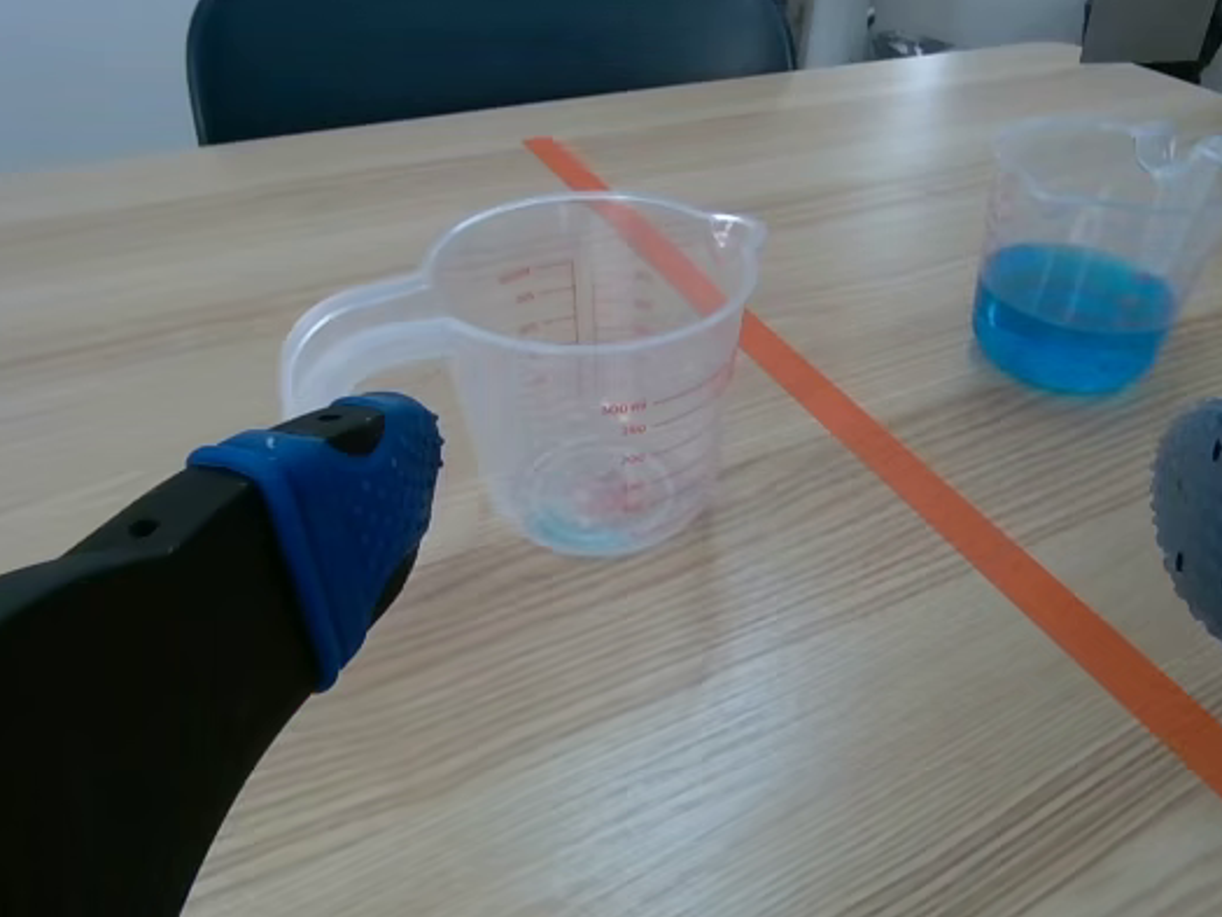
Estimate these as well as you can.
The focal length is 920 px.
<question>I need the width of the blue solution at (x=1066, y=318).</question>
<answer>2.9 inches</answer>
